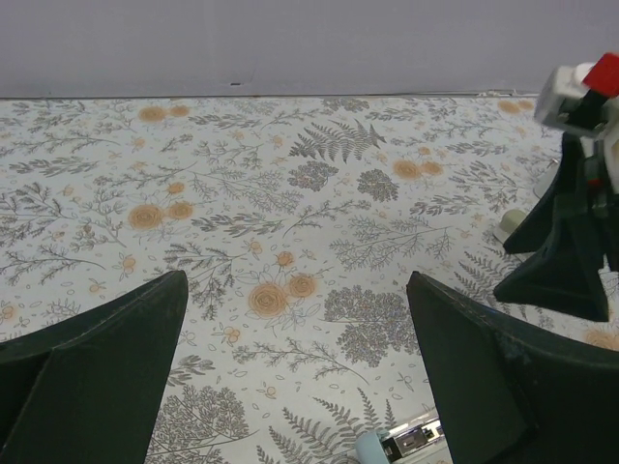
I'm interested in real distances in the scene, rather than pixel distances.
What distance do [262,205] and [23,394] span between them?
0.422 m

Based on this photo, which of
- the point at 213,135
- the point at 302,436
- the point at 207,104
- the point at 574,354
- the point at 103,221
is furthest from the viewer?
the point at 207,104

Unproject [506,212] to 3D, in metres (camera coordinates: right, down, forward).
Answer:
(0.279, -0.032, 0.515)

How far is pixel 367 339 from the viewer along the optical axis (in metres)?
0.384

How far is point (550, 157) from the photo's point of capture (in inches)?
23.67

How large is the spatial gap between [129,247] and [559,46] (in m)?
0.790

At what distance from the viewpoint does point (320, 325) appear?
0.389 m

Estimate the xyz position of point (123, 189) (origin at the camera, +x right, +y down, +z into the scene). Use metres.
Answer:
(-0.224, -0.057, 0.472)

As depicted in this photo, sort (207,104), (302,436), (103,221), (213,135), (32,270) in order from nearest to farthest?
1. (302,436)
2. (32,270)
3. (103,221)
4. (213,135)
5. (207,104)

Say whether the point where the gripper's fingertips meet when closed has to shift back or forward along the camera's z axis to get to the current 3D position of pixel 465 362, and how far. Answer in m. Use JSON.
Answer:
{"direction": "back", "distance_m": 0.049}

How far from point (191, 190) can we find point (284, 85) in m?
0.283

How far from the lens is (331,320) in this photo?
39.3 centimetres

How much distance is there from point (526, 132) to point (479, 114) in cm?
8.3

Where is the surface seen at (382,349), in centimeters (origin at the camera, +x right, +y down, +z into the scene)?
(8.1, 11.4, 38.0)

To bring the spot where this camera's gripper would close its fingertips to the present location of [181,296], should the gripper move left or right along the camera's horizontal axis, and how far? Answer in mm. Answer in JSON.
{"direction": "left", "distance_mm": 44}

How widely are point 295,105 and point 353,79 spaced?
4.98 inches

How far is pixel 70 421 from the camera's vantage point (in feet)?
0.246

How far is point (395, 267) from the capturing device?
0.442m

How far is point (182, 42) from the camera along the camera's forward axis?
0.565 meters

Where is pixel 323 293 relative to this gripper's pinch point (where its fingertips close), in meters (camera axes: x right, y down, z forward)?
(0.025, 0.045, 0.262)

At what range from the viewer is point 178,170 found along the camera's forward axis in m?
0.502

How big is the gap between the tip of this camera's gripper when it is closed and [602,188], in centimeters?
21.1

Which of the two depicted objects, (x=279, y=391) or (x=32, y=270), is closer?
(x=279, y=391)

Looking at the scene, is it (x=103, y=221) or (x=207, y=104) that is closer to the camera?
(x=103, y=221)

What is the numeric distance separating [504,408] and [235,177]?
1.502 ft

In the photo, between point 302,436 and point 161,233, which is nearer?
point 302,436

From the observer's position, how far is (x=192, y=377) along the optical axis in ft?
1.134
